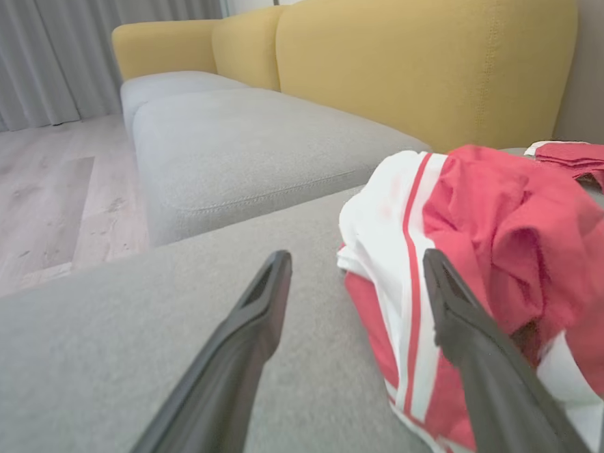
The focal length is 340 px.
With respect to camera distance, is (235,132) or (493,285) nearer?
(493,285)

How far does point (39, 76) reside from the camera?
289.0 cm

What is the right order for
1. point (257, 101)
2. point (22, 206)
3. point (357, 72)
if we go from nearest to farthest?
point (357, 72)
point (257, 101)
point (22, 206)

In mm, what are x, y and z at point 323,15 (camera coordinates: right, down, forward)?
(70, -682, 1078)

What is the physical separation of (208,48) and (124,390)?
2685mm

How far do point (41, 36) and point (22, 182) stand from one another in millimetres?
1742

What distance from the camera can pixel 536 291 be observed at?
0.138 metres

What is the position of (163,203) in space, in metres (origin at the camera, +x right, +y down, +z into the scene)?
(-0.212, -0.035, 0.557)

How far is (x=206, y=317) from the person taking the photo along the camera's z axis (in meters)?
0.237

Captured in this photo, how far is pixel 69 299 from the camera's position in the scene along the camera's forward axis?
0.285 m

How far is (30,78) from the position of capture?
9.480 feet

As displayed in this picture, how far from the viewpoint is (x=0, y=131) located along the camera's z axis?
9.765 ft

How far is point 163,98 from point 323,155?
0.959 metres

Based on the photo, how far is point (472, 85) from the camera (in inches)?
24.43

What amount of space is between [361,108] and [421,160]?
2.787ft

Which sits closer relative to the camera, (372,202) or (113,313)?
(372,202)

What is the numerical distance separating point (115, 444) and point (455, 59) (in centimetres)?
75.2

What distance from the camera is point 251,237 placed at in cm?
33.7

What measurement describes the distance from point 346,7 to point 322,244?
93.9 cm

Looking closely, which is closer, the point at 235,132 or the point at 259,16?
the point at 235,132

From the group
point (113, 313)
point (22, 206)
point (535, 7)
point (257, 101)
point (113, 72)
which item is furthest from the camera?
point (113, 72)

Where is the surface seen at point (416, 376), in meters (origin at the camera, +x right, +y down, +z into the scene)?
(0.047, 0.062, 0.129)

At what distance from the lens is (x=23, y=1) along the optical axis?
268.0cm
